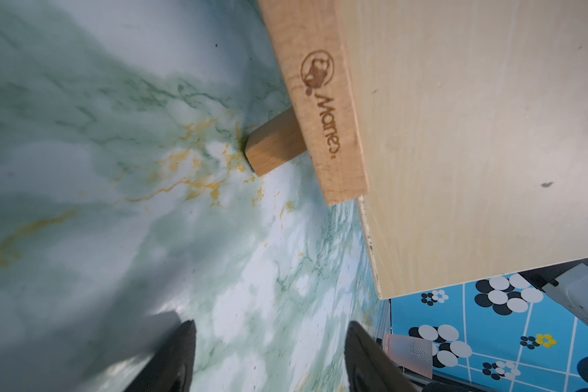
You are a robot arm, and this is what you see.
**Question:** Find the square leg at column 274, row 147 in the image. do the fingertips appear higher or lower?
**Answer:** Lower.

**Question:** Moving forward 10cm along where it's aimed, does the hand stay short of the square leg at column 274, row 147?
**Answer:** No.

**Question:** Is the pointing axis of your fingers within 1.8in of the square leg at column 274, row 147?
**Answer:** No.

